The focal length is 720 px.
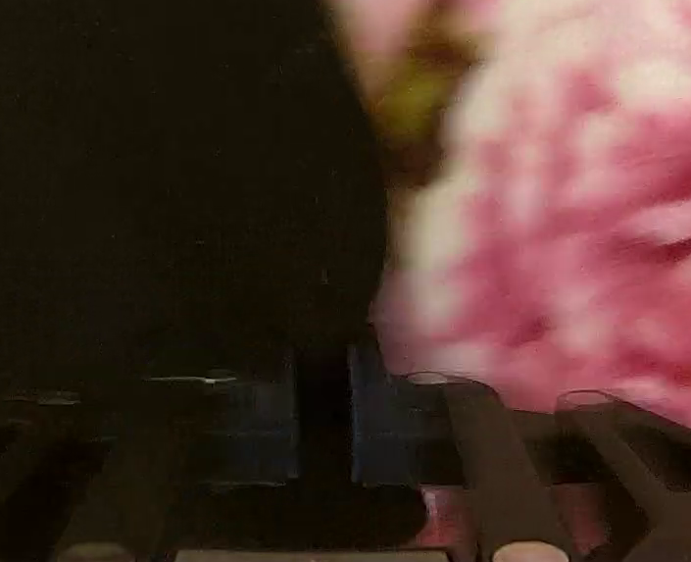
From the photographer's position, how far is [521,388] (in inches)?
6.40

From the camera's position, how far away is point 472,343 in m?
0.167

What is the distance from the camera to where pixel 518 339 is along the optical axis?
0.163m

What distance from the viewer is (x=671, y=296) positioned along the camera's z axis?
0.148 meters

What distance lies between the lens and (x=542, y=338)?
0.526 ft

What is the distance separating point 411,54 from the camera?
172 mm

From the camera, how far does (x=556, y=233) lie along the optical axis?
0.517 feet

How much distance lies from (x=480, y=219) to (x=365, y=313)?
0.035 m

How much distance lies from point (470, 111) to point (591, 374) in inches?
2.63

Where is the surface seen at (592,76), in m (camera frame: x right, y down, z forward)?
(0.056, -0.044, 0.152)

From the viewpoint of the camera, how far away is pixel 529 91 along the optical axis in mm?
159

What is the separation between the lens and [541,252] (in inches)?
6.27

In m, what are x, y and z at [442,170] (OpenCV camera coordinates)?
(0.023, -0.026, 0.169)

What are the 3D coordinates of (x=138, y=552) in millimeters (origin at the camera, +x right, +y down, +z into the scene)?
(-19, 26, 62)
